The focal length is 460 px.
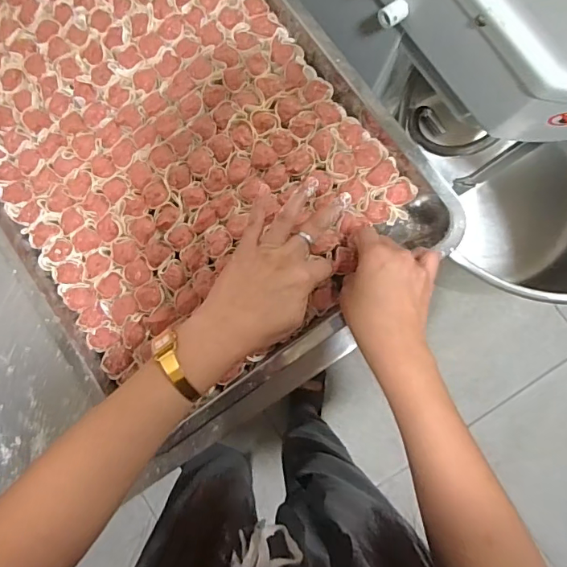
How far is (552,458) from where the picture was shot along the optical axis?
1278mm

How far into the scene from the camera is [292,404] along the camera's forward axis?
124.1cm

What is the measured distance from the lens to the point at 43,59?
1.491 ft

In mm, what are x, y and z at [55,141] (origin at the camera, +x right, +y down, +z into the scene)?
(-242, -150, 451)

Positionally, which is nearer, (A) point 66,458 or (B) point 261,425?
(A) point 66,458

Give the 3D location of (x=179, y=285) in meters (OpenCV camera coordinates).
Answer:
(-0.106, 0.000, 0.450)

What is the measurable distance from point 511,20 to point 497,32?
0.01 metres

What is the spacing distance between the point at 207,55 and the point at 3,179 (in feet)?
0.82

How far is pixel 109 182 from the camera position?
45.2cm

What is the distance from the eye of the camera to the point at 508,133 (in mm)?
539

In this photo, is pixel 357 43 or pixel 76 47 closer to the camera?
pixel 76 47

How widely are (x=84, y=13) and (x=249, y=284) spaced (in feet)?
1.18

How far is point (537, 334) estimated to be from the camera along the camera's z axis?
128.6cm

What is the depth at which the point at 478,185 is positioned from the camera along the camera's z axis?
0.97 meters

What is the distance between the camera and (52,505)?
0.909 ft

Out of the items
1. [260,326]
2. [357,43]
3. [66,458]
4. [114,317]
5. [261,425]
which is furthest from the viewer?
[261,425]

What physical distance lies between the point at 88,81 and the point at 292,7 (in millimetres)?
227

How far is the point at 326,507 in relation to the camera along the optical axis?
567 millimetres

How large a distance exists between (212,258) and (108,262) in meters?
0.11

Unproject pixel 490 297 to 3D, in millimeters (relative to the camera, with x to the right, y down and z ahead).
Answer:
(526, 30, 1277)

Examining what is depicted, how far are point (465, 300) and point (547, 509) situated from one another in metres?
0.54

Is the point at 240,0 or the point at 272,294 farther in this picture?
the point at 240,0

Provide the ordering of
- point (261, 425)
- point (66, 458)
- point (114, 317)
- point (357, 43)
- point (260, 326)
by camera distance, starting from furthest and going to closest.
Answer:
1. point (261, 425)
2. point (357, 43)
3. point (114, 317)
4. point (260, 326)
5. point (66, 458)
